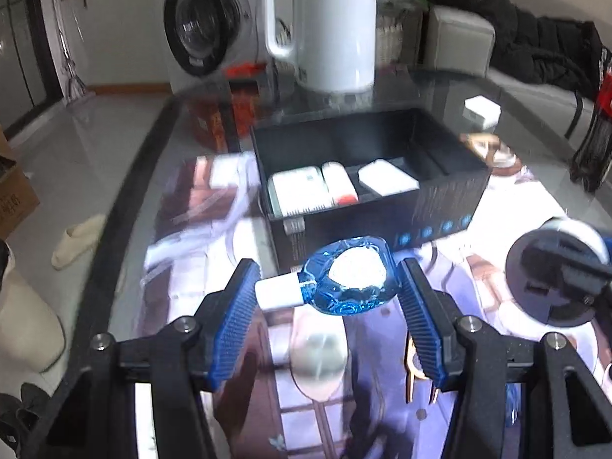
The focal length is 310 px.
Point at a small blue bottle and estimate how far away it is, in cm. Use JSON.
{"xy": [351, 275], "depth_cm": 11.1}
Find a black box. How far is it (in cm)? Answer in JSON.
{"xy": [409, 139], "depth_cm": 32.6}
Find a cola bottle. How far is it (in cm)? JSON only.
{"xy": [588, 159], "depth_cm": 29.7}
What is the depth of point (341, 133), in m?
0.294
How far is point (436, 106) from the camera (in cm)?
47.5
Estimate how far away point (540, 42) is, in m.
0.920
